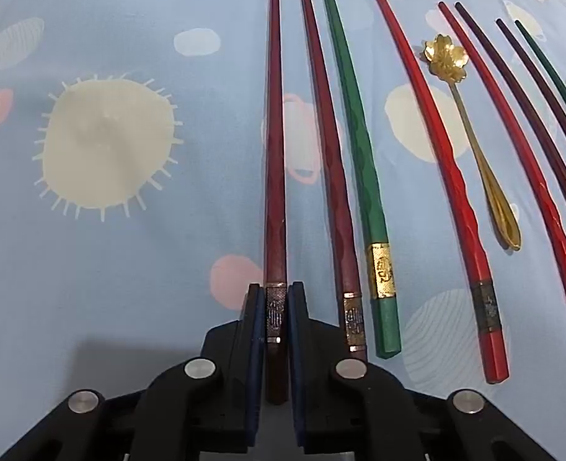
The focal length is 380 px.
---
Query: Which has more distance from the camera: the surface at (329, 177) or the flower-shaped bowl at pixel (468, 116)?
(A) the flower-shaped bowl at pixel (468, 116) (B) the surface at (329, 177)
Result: (A)
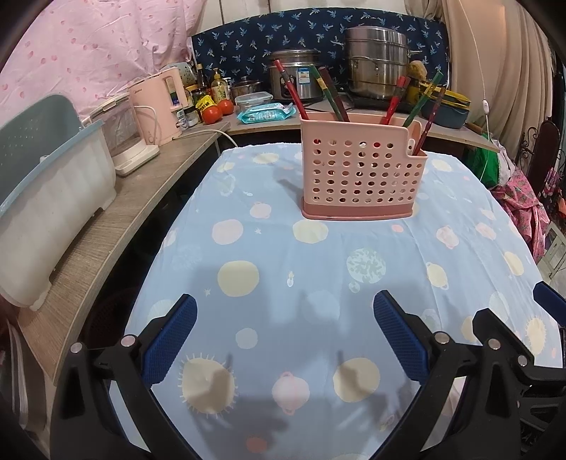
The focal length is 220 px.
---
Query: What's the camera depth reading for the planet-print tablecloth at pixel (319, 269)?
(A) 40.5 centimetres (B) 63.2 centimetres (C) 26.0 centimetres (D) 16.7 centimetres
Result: (C)
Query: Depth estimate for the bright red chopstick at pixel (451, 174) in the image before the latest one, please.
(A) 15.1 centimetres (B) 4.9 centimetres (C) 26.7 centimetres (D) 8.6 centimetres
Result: (A)
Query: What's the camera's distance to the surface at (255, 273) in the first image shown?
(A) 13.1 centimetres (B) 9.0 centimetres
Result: (A)
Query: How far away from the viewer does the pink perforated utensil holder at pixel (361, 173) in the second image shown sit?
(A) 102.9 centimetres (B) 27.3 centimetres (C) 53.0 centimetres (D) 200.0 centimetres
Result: (B)
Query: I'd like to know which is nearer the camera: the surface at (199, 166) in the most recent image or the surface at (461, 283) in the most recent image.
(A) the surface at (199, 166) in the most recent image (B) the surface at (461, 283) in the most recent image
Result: (B)
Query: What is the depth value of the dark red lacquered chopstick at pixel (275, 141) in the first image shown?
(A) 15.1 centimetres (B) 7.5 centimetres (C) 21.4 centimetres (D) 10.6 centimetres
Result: (A)
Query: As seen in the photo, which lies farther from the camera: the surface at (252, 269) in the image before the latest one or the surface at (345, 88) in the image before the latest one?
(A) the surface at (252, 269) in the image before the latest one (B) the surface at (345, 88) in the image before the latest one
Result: (B)
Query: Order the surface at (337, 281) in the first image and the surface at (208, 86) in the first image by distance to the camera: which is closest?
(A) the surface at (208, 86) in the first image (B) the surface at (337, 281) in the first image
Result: (B)
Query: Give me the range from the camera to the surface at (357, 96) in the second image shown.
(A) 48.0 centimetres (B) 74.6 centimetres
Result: (B)
